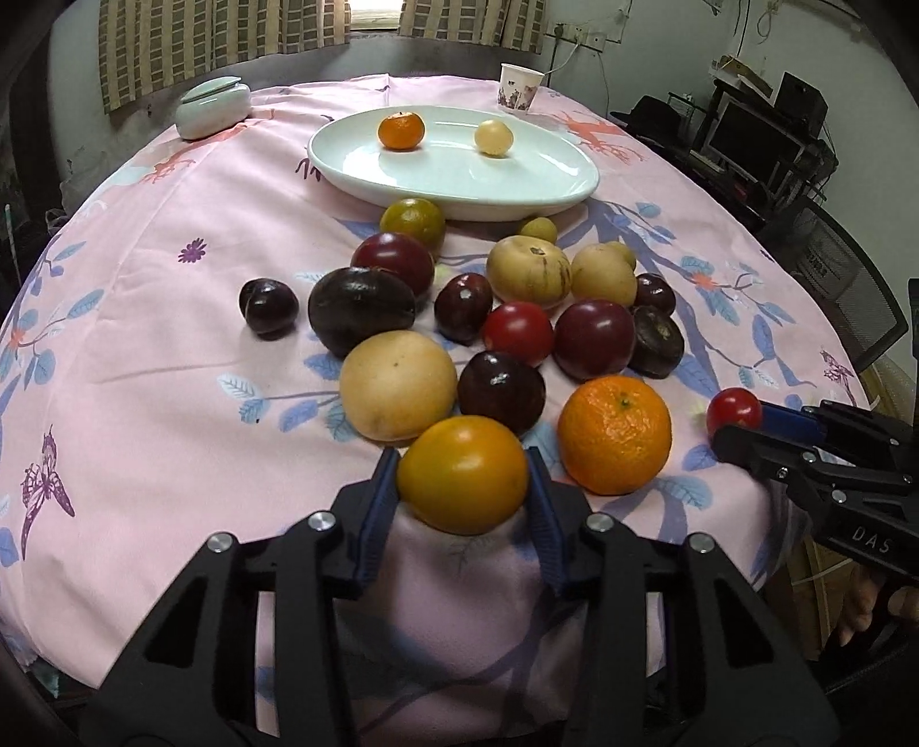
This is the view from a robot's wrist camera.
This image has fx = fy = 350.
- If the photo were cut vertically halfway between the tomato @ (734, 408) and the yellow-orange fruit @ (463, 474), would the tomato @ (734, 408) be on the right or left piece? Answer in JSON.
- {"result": "right"}
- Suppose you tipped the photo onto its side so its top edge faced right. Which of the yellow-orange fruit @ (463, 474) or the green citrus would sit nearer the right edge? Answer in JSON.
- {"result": "the green citrus"}
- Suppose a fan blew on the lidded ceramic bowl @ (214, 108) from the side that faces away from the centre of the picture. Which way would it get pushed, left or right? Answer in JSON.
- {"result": "right"}
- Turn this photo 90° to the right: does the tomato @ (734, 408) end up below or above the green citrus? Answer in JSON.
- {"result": "below"}
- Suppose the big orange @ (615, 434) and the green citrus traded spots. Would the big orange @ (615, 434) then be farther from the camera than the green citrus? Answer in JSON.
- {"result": "yes"}
